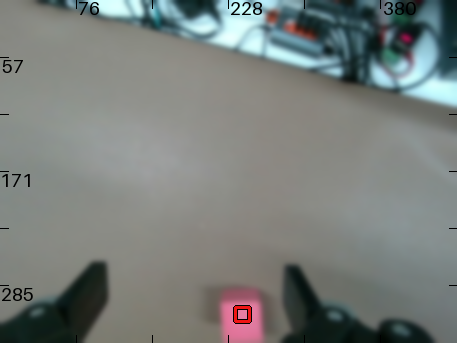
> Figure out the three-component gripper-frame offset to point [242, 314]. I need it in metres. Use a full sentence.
The three-part move needed to put the fingertips on point [242, 314] is 0.051 m to the right, 0.182 m down and 0.268 m forward.
